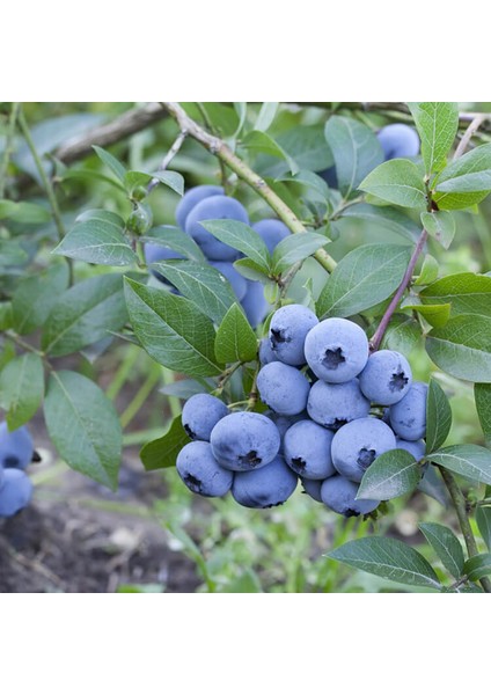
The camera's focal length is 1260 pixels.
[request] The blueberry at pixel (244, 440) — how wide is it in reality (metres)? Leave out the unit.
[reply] 0.016
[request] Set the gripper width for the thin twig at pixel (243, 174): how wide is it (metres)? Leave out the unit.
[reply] 0.004
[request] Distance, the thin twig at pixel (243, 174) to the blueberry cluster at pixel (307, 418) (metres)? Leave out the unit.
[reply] 0.097
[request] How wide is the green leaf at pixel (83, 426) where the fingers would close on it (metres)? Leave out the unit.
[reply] 0.021
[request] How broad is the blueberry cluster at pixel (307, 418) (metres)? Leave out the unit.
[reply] 0.058
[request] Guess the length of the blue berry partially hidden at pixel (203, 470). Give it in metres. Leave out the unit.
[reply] 0.015
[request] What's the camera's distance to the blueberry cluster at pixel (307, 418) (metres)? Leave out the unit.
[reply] 0.297
